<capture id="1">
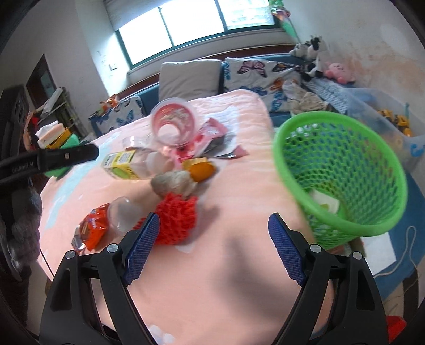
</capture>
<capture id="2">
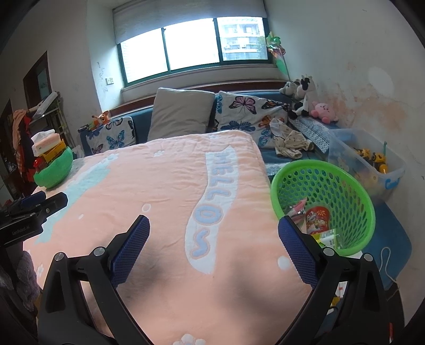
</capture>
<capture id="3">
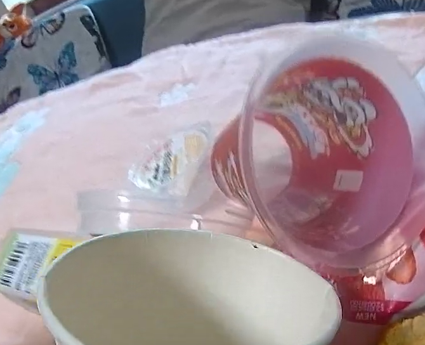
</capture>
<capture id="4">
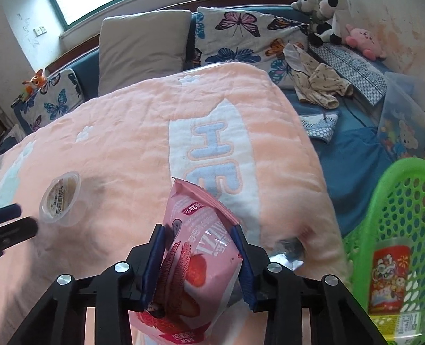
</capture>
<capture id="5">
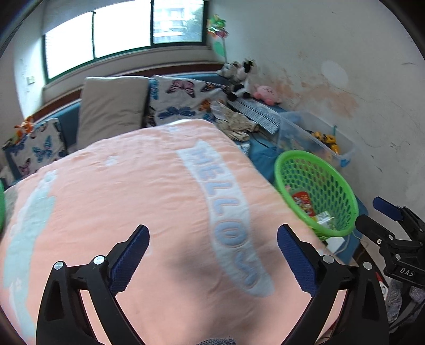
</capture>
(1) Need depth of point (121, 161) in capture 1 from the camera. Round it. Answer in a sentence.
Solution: The camera is 28 centimeters from point (121, 161) in capture 1.
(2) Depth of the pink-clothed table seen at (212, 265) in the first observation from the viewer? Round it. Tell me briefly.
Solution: Depth: 16 centimeters.
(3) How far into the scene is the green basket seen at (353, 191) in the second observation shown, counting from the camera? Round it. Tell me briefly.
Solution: Estimated at 31 centimeters.
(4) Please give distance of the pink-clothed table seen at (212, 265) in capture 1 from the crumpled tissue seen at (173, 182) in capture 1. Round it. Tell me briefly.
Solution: Somewhere around 11 centimeters.
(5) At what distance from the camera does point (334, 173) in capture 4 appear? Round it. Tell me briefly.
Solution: Roughly 49 centimeters from the viewpoint.
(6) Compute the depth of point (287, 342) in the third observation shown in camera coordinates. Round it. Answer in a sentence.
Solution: The depth is 10 centimeters.
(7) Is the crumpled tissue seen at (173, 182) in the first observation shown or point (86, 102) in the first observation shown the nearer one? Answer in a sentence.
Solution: The crumpled tissue seen at (173, 182) in the first observation shown is in front.
